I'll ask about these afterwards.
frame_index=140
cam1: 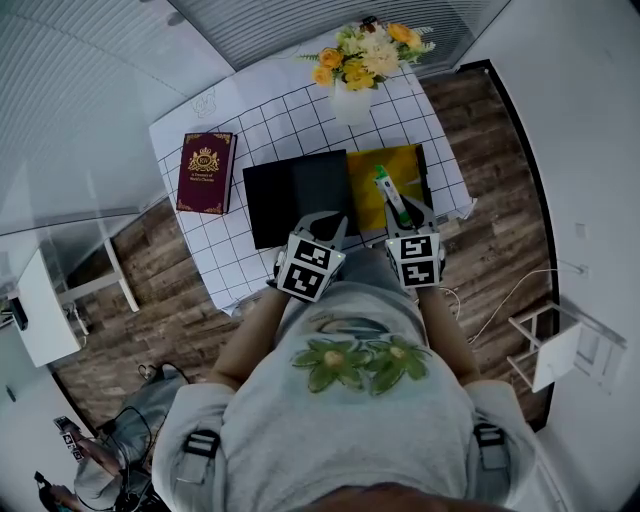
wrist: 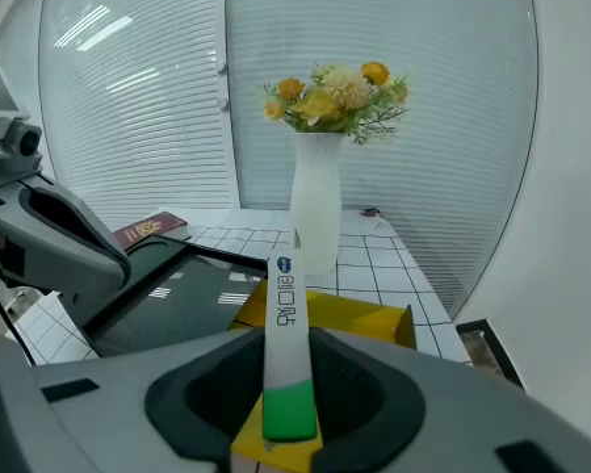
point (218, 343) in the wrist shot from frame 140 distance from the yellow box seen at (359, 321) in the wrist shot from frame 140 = 8.8 inches.
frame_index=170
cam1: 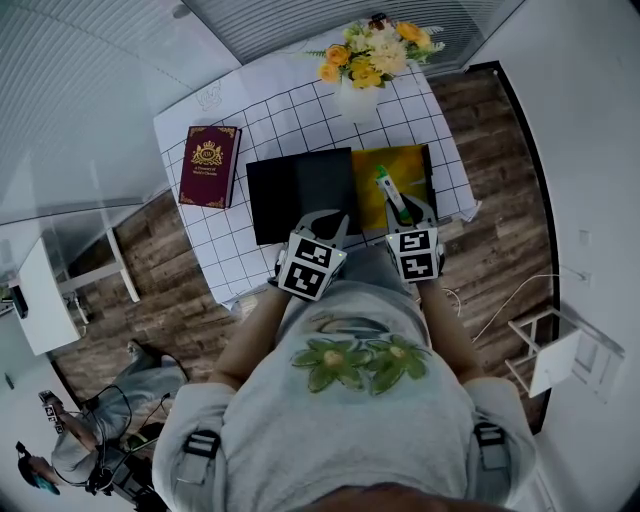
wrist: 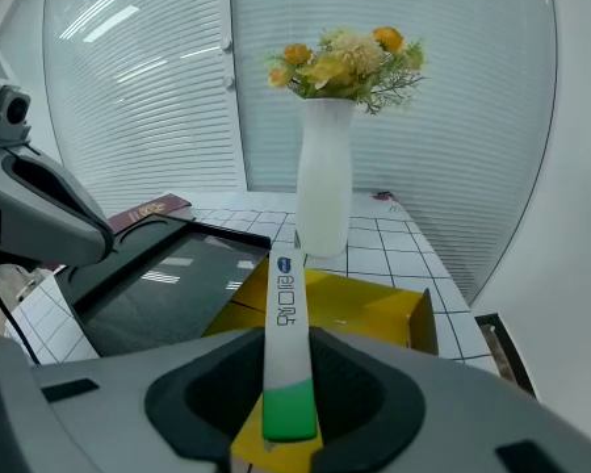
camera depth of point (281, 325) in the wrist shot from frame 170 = 4.1 inches.
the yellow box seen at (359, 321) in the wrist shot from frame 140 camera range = 10.1 inches.
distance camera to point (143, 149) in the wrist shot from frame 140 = 22.9 inches.
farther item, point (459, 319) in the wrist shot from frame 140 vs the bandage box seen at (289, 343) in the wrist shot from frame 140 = Point (459, 319) in the wrist shot from frame 140.
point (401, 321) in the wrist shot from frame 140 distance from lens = 9.1 inches.
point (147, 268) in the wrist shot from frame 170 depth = 8.5 inches.
